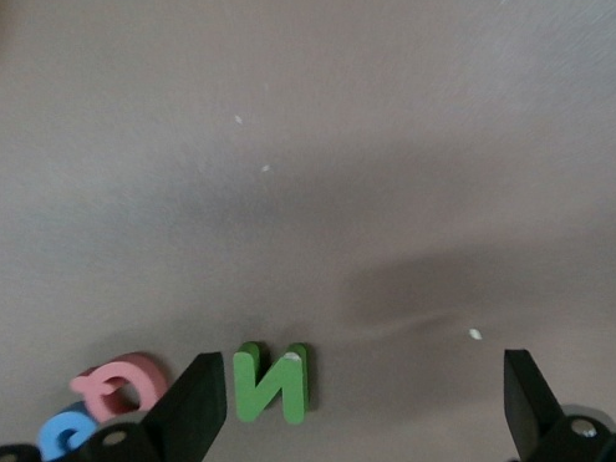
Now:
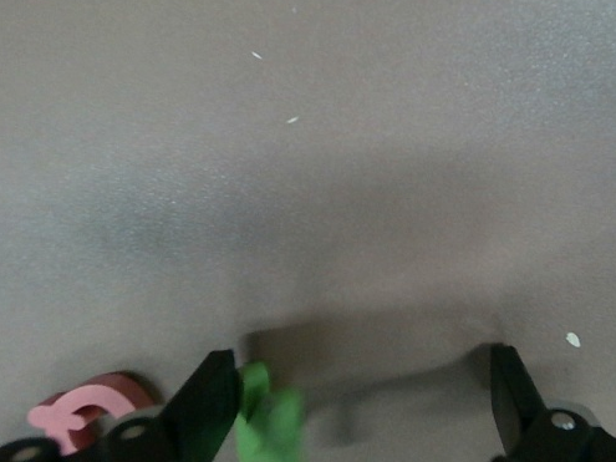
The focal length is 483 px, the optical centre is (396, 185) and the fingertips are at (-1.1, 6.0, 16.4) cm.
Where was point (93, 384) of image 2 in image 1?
[119, 361]
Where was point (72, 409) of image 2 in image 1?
[104, 379]
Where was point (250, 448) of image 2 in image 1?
[255, 408]
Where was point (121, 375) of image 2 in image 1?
[140, 355]
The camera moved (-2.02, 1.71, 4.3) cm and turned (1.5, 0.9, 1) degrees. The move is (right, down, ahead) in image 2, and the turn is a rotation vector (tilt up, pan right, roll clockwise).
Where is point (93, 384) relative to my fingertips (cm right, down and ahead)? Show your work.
Match in image 1: (119, 361)
Lens distortion: small
Corrected for the turn = (119, 361) rotated by (-1.5, -0.9, -1) degrees = (109, 382)
Shift in x = 109 - 93 = 16 px
Pixels from centre = 109 - 396 = -287 px
Depth = (focal length * move right - pixels from centre * move ahead) / shift = (483 * (-2.02) - (-287) * 4.3) / 16 = (-975.66 - (-1234.1)) / 16 = 258.44 / 16 = 16.2 cm
Right of the camera = (x - centre x) * depth / focal length = (93 - 396) * 16.2 / 483 = -10.2 cm
Down from the camera = (y - centre y) * depth / focal length = (384 - 185) * 16.2 / 483 = 6.7 cm
Offset = (right, down, depth) - fingertips = (-10.2, 6.7, 16.2) - (-1.1, 6.0, 16.4) = (-9.1, 0.7, -0.2) cm
Would the fingertips close on that exact spot? no
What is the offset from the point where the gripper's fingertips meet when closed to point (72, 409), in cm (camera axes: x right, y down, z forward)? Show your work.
Match in image 1: (104, 379)
Lens distortion: small
Corrected for the turn = (104, 379) rotated by (-1.5, -0.9, -1) degrees = (94, 401)
Shift in x = 94 - 72 = 22 px
Pixels from centre = 94 - 396 = -302 px
Depth = (focal length * move right - pixels from centre * move ahead) / shift = (483 * (-2.02) - (-302) * 4.3) / 22 = (-975.66 - (-1298.6)) / 22 = 322.94 / 22 = 14.7 cm
Right of the camera ≈ -10.0 cm
Down from the camera ≈ 6.9 cm
Offset = (right, down, depth) - fingertips = (-10.0, 6.9, 14.7) - (-1.1, 6.0, 16.4) = (-8.9, 0.9, -1.7) cm
Would the fingertips close on that exact spot? no
